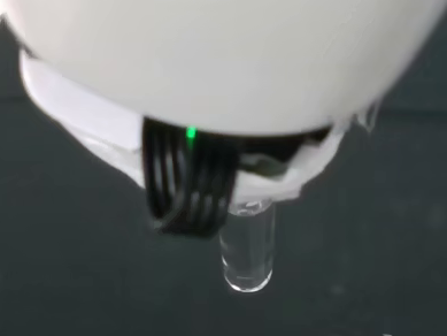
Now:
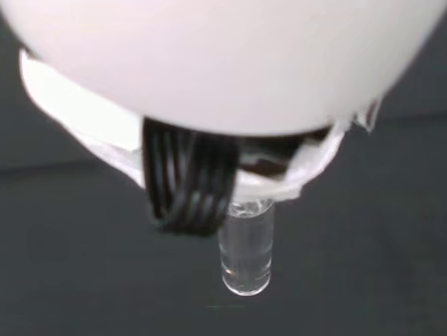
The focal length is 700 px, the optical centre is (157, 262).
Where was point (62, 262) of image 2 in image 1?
out of view
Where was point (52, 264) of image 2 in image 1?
out of view
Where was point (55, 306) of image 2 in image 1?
out of view
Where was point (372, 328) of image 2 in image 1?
out of view
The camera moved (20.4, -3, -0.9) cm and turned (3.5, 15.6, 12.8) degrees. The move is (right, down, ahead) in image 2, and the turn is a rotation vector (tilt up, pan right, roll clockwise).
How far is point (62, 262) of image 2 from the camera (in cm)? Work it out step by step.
Same point in image 1: out of view, so can't triangulate
Depth: about 48.0 cm
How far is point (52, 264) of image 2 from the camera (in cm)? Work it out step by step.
Same point in image 1: out of view, so can't triangulate
Depth: about 48.0 cm
